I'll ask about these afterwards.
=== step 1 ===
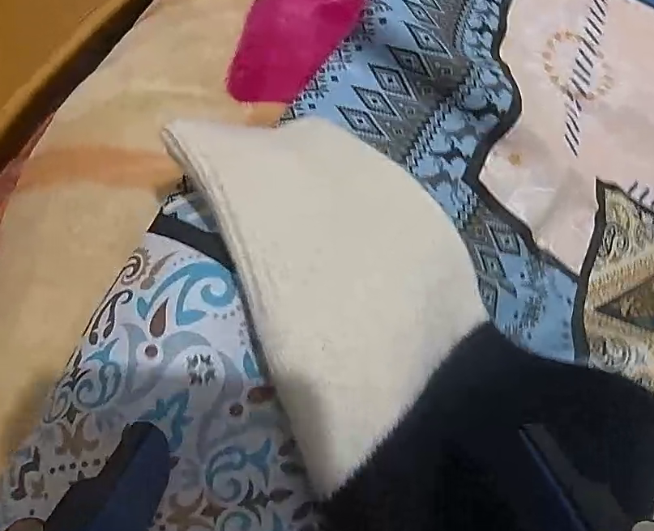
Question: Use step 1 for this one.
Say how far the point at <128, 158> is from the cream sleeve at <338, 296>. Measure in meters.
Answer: About 0.104 m

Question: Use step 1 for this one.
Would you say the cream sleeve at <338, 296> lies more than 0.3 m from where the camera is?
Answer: No

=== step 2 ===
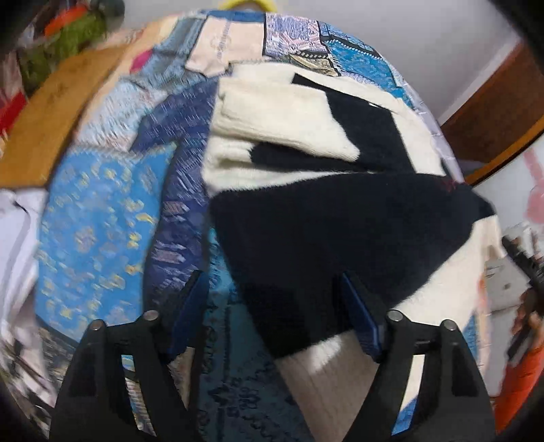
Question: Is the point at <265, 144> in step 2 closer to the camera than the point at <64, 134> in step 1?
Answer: Yes

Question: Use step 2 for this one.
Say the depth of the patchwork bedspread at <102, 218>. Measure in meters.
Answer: About 0.154 m

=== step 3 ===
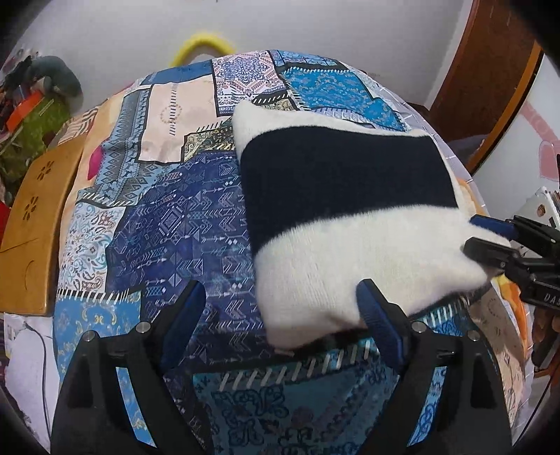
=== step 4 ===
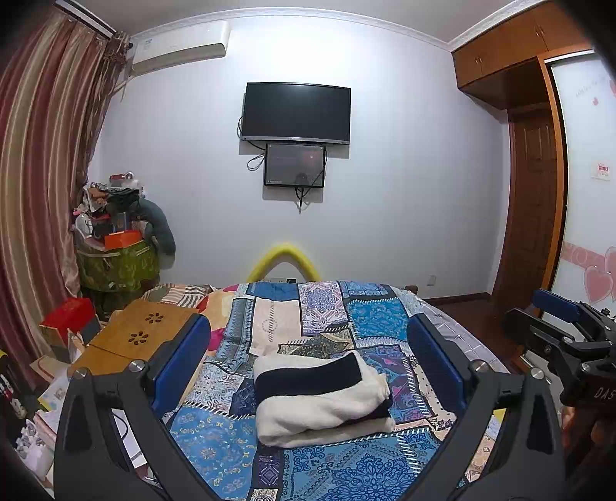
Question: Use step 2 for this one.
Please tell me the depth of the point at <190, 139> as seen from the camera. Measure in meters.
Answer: About 0.178 m

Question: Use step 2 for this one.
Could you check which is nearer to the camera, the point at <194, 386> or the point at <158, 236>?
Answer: The point at <194, 386>

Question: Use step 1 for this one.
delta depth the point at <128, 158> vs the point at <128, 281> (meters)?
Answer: About 0.046 m

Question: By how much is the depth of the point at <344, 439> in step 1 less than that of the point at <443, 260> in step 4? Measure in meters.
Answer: 1.737 m

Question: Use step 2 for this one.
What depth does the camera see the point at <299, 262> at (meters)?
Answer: About 0.114 m

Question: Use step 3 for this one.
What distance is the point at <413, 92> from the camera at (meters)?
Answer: About 1.512 m

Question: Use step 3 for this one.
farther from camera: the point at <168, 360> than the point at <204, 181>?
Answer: No

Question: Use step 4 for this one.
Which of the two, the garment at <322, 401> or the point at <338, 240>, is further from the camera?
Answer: The point at <338, 240>

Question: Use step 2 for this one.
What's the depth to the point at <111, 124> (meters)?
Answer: About 0.184 m

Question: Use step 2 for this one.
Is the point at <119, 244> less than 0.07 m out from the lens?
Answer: No

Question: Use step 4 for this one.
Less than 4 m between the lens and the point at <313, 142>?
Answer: Yes

